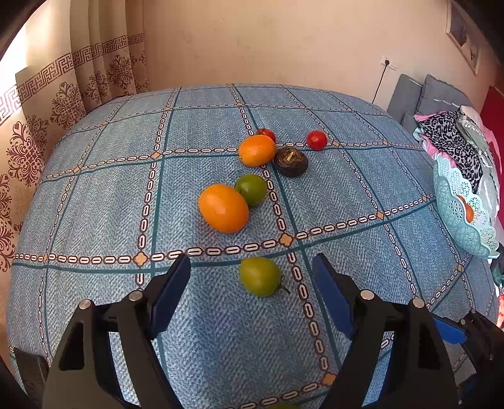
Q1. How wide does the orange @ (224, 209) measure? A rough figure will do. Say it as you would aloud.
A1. Four centimetres

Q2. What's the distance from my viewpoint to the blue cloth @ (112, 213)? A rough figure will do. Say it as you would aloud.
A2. Sixteen centimetres

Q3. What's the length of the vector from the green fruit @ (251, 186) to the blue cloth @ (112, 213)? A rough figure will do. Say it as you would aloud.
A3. Fourteen centimetres

